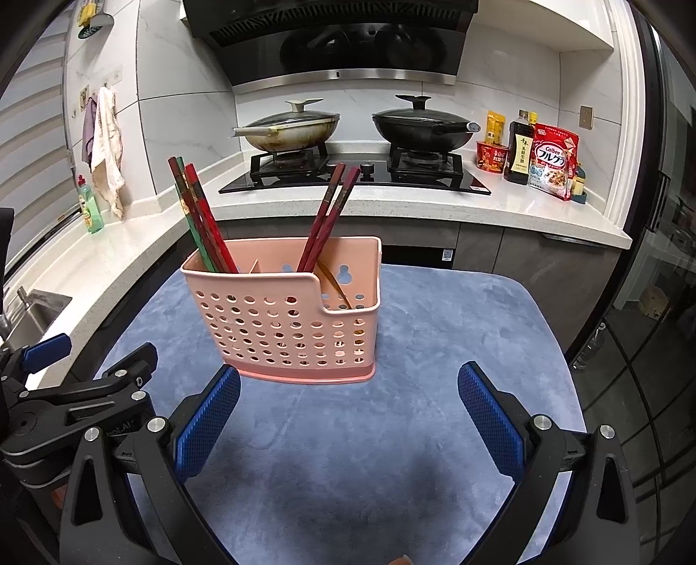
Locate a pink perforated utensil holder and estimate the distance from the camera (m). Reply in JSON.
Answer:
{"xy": [286, 321], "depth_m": 0.234}

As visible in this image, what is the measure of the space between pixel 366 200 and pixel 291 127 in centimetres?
32.9

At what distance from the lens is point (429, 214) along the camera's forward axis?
56.5 cm

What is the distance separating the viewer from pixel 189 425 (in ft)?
0.23

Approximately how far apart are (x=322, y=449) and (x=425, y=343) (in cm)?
18.2

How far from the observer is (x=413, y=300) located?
1.303 feet

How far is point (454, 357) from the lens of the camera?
1.019ft

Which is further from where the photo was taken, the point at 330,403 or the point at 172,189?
the point at 172,189

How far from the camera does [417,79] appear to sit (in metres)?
0.75

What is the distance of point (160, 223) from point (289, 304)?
58.0 centimetres

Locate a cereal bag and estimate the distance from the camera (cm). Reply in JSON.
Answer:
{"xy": [553, 160], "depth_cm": 64.1}

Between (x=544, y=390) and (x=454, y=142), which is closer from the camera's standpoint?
(x=544, y=390)

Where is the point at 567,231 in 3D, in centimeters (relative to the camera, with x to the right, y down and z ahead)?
(57.0, -16.0, 52.5)

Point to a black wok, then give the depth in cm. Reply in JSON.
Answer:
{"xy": [419, 124], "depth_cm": 58.6}

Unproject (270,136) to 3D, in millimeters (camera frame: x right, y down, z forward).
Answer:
(-221, -438, 642)

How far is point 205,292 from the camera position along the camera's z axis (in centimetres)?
22.4

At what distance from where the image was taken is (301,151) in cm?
78.8

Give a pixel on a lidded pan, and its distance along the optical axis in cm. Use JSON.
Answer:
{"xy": [291, 128], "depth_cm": 63.6}

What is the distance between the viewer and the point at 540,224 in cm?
53.2

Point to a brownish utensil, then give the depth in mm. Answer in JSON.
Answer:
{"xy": [332, 283], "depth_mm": 278}

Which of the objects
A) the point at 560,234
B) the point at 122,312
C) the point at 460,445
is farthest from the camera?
the point at 560,234

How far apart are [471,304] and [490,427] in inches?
13.19
